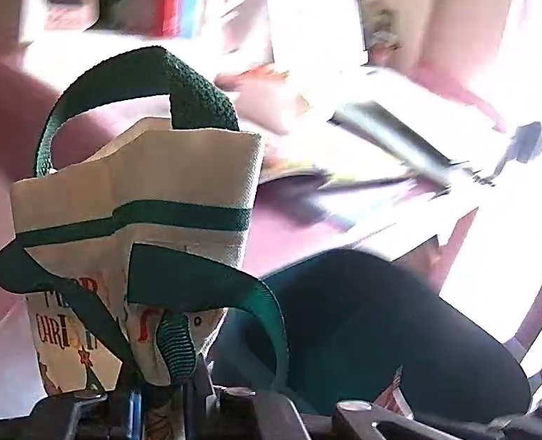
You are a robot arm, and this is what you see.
Depth of the spot at (415,359) from the viewer? A rough figure will do. roughly 47 cm
Depth of the spot at (24,382) from the viewer? A rough figure will do. roughly 74 cm
Depth of the spot at (138,15) from the viewer? A rough figure will do. roughly 64 cm
Depth of the spot at (468,41) from the viewer? A rough figure will do. roughly 130 cm
Depth of the spot at (392,32) from the viewer? A rough figure will do. roughly 131 cm
Depth of the spot at (485,411) from the viewer? A rough figure will do. roughly 41 cm
Quick one: depth of the spot at (185,36)? A rough figure will do. roughly 68 cm
